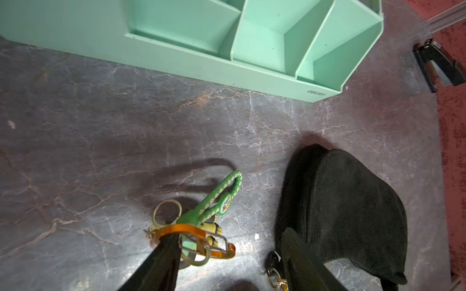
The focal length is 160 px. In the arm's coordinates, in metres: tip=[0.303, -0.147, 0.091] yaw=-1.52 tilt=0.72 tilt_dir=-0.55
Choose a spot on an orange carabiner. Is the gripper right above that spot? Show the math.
Orange carabiner: pixel (176, 230)
Spot straight below the gripper: (206, 214)
Offset right in the image ≈ -0.029 m
Offset up in the image ≈ 0.005 m, after correcting for the viewing angle (in raw pixels, the point is below the landing spot)
Image right, in the arm's axes = (cos(yaw), sin(yaw)) = (cos(-1.52), sin(-1.52)) = (0.051, -0.999)
Image up, in the arm's axes = (-sin(yaw), cos(yaw)) = (0.999, 0.051)
Move = offset right · image right + offset up · image up = -0.029 · (0.051, -0.999) + 0.005 · (0.999, 0.051) = (0.004, 0.029) m
New position = tip + move = (0.303, -0.147) + (0.004, 0.029) = (0.307, -0.118) m
Distance to move = √(0.004² + 0.029²) = 0.029 m
Lined up (within 0.02 m)? 0.029 ≥ 0.02, so no
